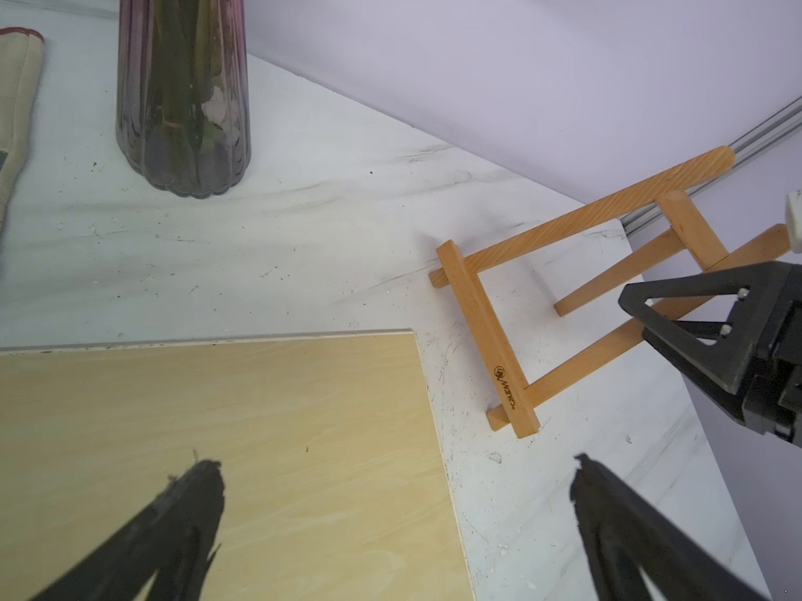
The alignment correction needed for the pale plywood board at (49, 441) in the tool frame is 21.5 cm to the left and 9.0 cm down.
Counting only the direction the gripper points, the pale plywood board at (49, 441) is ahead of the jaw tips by 8.8 cm.
